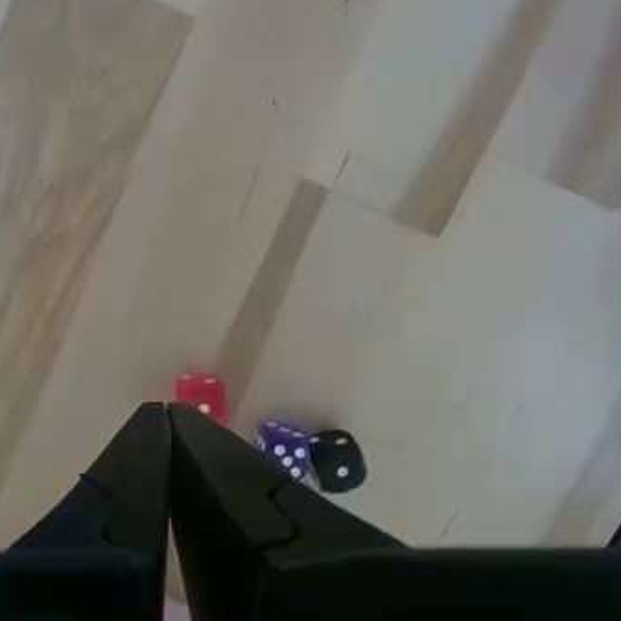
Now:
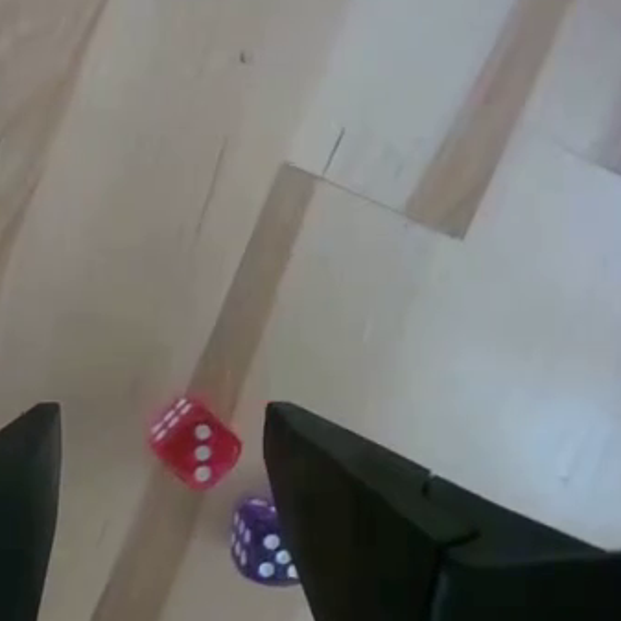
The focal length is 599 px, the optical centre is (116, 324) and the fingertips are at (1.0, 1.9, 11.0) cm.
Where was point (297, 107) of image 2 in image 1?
[314, 137]
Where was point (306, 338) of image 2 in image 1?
[311, 316]
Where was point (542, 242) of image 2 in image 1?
[503, 240]
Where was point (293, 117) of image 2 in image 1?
[311, 144]
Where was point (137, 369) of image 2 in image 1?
[179, 342]
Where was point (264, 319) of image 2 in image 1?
[278, 304]
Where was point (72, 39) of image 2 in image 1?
[151, 88]
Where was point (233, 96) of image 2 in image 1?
[266, 129]
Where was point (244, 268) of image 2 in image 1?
[267, 261]
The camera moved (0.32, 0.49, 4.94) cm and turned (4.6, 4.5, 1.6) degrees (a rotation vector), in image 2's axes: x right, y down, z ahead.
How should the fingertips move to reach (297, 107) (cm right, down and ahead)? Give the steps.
In image 1: (314, 137)
Lens distortion: small
Corrected for the turn = (314, 137) rotated by (-4.6, -4.5, -1.6) degrees = (255, 188)
Disparity in y = 188 − 107 = 81 px
Pixels from centre = 188 − 324 = -136 px
Depth = (focal length × move down − pixels from centre × move ahead) / disparity = (599 × 0.49 − (-136) × 4.94) / 81 = (293.51 − (-671.84)) / 81 = 965.35 / 81 = 11.9 cm
Right of the camera = (x − centre x) × depth / focal length = (297 − 116) × 11.9 / 599 = 3.6 cm
Down from the camera = (y − centre y) × depth / focal length = (107 − 324) × 11.9 / 599 = -4.3 cm
From the fingertips = (right, down, depth) − fingertips = (3.6, -4.3, 11.9) − (1.0, 1.9, 11.0) = (2.6, -6.2, 0.9) cm
If I closed now, would that point be between the fingertips? no
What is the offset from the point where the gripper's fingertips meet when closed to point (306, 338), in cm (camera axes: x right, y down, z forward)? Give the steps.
In image 1: (311, 316)
Lens distortion: small
Corrected for the turn = (311, 316) rotated by (-4.6, -4.5, -1.6) degrees = (261, 359)
Disparity in x = 261 − 306 = -45 px
Pixels from centre = 261 − 116 = 145 px
Depth = (focal length × move right − pixels from centre × move ahead) / disparity = (599 × 0.32 − 145 × 4.94) / (-45) = (191.68 − 716.3) / (-45) = -524.62 / (-45) = 11.7 cm
Right of the camera = (x − centre x) × depth / focal length = (306 − 116) × 11.7 / 599 = 3.7 cm
Down from the camera = (y − centre y) × depth / focal length = (338 − 324) × 11.7 / 599 = 0.3 cm
From the fingertips = (right, down, depth) − fingertips = (3.7, 0.3, 11.7) − (1.0, 1.9, 11.0) = (2.7, -1.6, 0.7) cm
If I closed now, would that point be between the fingertips? maybe
